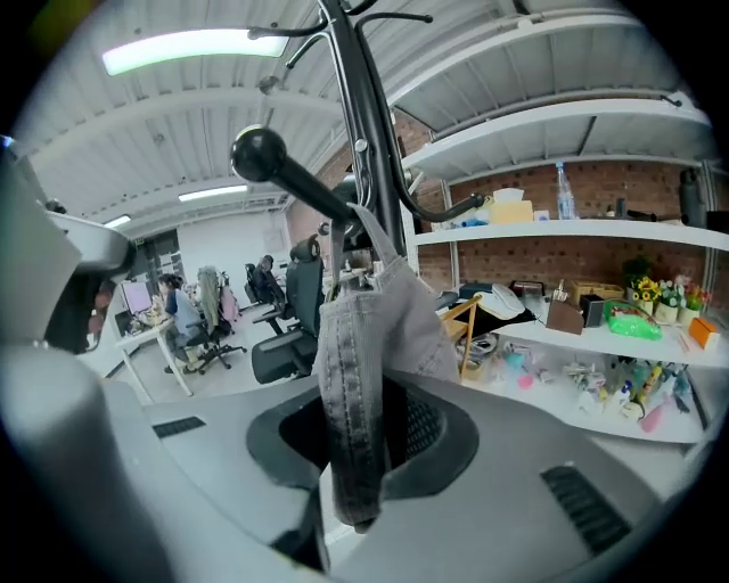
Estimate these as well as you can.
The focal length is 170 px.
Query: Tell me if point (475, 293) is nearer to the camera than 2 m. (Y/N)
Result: Y.
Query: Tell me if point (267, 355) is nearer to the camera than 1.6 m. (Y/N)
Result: Y.
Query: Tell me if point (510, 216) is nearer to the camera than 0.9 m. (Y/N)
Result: Y.
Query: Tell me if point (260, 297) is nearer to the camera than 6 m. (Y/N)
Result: Y.
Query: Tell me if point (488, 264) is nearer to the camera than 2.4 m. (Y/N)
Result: Y.
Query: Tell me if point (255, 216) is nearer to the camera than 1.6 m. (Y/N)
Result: N.
